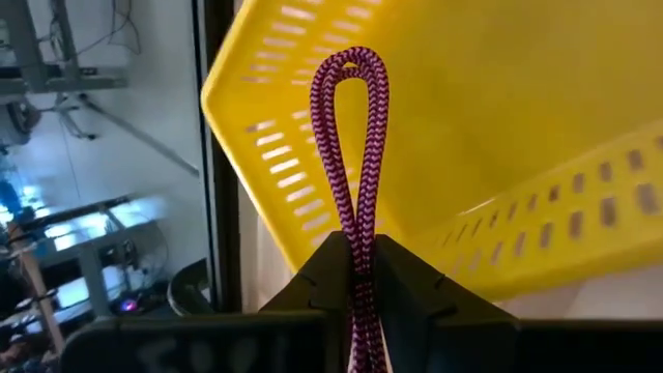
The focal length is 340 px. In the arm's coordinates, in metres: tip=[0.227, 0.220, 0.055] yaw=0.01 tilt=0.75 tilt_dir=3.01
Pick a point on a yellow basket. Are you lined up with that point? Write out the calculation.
Yellow basket: at (497, 123)
Where the gripper would land if lowered vertically: (439, 210)
Gap right in the picture: about 0.020 m
Gap up in the picture: about 0.038 m
Picture right, in the arm's axes = (cos(yaw), sin(yaw)) = (cos(0.01), sin(0.01)) = (1.000, 0.010)
Picture up, in the arm's axes = (-sin(yaw), cos(yaw)) = (-0.010, 1.000)
Move = gap right * picture right + gap up * picture up = 0.020 * (1.000, 0.010) + 0.038 * (-0.010, 1.000) = (0.020, 0.038) m
New position = tip + move = (0.227, 0.220) + (0.020, 0.038) = (0.247, 0.258) m
Length of the move = sqrt(0.020^2 + 0.038^2) = 0.043 m
Lined up (within 0.02 m)? 0.043 >= 0.02, so no
